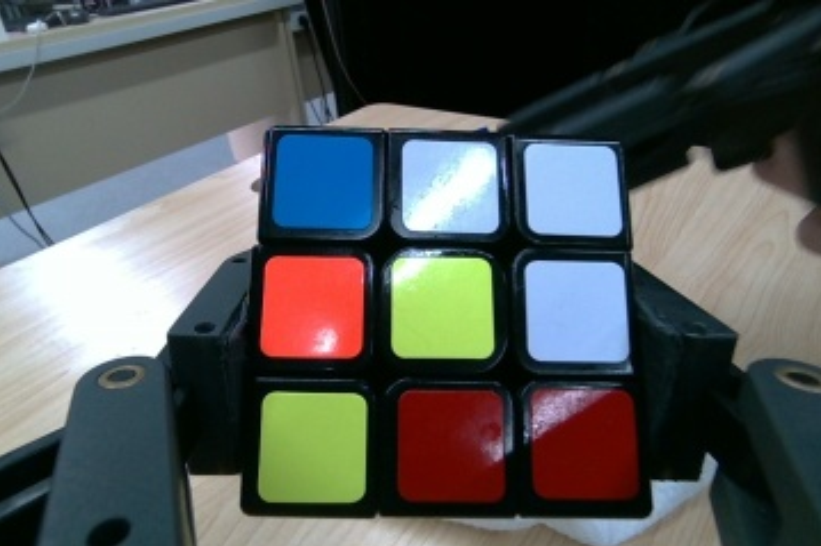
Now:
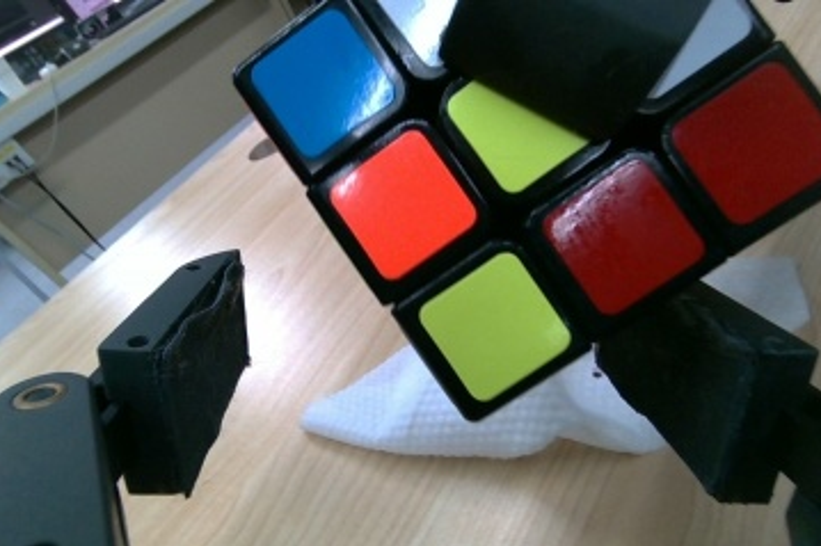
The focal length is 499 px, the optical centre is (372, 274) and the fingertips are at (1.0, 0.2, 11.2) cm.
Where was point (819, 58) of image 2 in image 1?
[753, 262]
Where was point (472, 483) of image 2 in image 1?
[432, 538]
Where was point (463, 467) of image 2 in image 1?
[444, 529]
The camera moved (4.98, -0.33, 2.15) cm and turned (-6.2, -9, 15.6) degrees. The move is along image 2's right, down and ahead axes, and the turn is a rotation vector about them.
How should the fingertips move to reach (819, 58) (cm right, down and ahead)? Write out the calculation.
Same point in image 1: (753, 262)
Lens distortion: small
Corrected for the turn = (753, 262) rotated by (6.2, 9, -15.6) degrees = (876, 70)
Disparity in x = 876 − 819 = 57 px
Pixels from centre = 876 − 372 = 504 px
Depth = (focal length × move right − pixels from centre × move ahead) / disparity = (499 × 4.98 − 504 × 2.15) / 57 = (2485.02 − 1083.6) / 57 = 1401.42 / 57 = 24.6 cm
Right of the camera ≈ 22.3 cm
Down from the camera ≈ -10.8 cm
Offset = (right, down, depth) − fingertips = (22.3, -10.8, 24.6) − (1.0, 0.2, 11.2) = (21.3, -11.0, 13.4) cm
Between the fingers? no
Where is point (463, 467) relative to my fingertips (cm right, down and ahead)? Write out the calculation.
Same point in image 1: (444, 529)
Lens distortion: small
Corrected for the turn = (444, 529) rotated by (6.2, 9, -15.6) degrees = (580, 436)
Disparity in x = 580 − 463 = 117 px
Pixels from centre = 580 − 372 = 208 px
Depth = (focal length × move right − pixels from centre × move ahead) / disparity = (499 × 4.98 − 208 × 2.15) / 117 = (2485.02 − 447.2) / 117 = 2037.82 / 117 = 17.4 cm
Right of the camera = (x − centre x) × depth / focal length = (463 − 372) × 17.4 / 499 = 3.2 cm
Down from the camera = (y − centre y) × depth / focal length = (467 − 274) × 17.4 / 499 = 6.7 cm
Offset = (right, down, depth) − fingertips = (3.2, 6.7, 17.4) − (1.0, 0.2, 11.2) = (2.2, 6.5, 6.2) cm
Between the fingers? no
